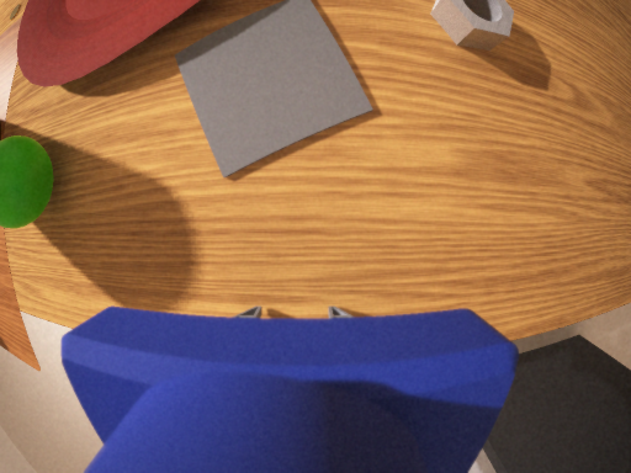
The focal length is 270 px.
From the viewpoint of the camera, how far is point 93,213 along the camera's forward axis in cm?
12.3

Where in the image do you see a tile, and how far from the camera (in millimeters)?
(269, 83), 109 millimeters

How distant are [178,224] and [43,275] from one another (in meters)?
0.140

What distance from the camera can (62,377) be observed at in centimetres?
88.8

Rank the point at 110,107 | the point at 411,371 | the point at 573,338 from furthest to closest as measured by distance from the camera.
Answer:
1. the point at 573,338
2. the point at 110,107
3. the point at 411,371

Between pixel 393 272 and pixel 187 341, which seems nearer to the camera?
pixel 187 341

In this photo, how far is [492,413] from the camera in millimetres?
41

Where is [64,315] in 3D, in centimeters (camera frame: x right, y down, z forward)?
(-18.6, 5.9, 13.6)

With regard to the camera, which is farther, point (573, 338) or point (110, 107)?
point (573, 338)

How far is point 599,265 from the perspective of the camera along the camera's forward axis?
127 millimetres

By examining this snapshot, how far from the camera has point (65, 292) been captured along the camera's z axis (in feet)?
0.436

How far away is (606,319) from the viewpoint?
80.5cm

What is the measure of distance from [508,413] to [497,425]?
69 millimetres

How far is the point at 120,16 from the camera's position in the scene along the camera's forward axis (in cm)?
9.3

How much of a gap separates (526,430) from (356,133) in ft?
2.879

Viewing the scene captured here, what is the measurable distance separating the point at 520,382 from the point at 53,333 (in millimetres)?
1981

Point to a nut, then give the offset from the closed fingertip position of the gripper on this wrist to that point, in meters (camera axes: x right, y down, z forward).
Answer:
(471,25), offset (0.083, -0.134, -0.043)

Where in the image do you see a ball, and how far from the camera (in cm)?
[24, 181], 8.4 cm

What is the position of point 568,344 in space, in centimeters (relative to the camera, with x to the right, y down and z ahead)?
(111.5, 47.5, 76.8)

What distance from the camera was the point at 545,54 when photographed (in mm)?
102
